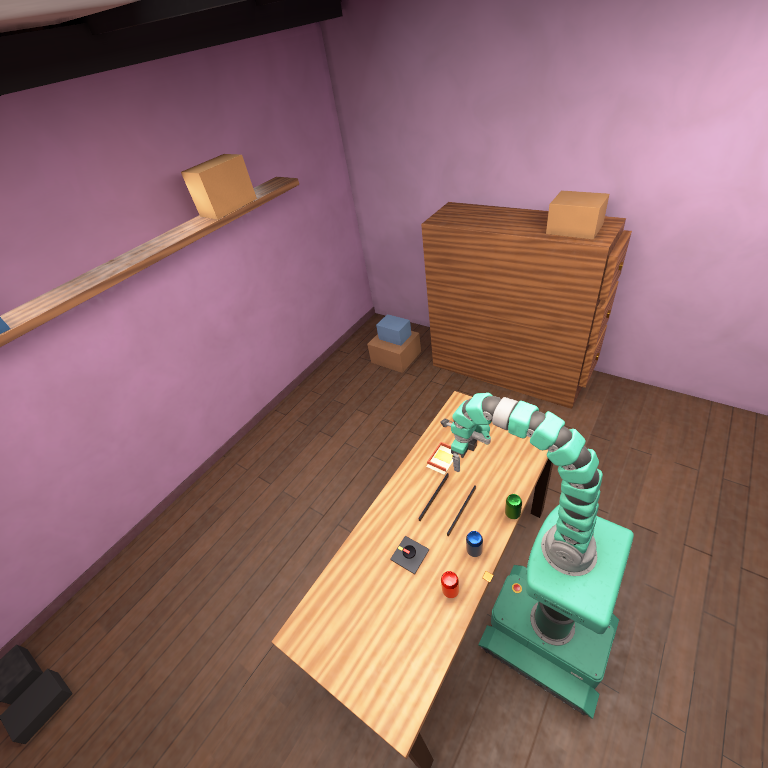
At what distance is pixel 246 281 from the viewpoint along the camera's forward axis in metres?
3.062

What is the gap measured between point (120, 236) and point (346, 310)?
6.975 feet

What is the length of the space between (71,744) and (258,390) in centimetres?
228.4

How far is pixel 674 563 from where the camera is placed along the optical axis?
90.82 inches

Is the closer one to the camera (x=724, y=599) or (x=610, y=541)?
(x=610, y=541)

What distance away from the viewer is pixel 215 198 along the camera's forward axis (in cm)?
226.9

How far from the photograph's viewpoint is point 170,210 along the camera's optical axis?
2.473 metres

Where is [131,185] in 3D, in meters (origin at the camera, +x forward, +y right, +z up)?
(2.267, -1.360, 1.069)

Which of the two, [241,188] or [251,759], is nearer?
[251,759]

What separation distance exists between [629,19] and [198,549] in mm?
3847

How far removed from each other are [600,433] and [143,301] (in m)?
3.126

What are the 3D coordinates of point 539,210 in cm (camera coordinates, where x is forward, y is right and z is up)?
(279.1, 103.1, 115.0)

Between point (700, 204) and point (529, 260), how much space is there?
946mm

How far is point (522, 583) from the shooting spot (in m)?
2.120

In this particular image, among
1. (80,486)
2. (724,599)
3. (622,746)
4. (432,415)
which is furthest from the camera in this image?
(432,415)

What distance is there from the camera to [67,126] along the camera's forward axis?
1975 millimetres

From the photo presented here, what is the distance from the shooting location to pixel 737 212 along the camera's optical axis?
2.308 m

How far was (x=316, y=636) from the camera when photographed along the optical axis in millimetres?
1580

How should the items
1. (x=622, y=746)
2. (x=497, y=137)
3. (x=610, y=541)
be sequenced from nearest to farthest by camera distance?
(x=610, y=541) < (x=622, y=746) < (x=497, y=137)

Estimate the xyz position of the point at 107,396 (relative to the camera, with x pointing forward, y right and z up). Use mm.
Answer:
(2491, -1636, -74)

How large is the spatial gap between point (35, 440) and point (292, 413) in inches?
68.01

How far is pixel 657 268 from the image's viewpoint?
2.710 meters
